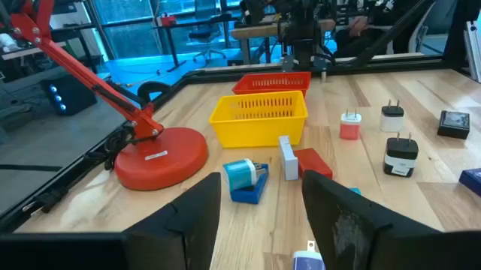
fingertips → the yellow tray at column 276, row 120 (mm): 253
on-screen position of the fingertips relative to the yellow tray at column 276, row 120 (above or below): below
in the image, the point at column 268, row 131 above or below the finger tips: above
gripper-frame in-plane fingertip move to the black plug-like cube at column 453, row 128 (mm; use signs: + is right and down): (298, 53)
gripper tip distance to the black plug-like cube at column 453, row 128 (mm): 386
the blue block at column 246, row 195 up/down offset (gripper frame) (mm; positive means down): 111
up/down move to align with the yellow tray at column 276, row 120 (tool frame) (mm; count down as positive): 43
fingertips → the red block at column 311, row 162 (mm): 233
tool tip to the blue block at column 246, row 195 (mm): 191
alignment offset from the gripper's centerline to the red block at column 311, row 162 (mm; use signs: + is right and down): (82, 88)
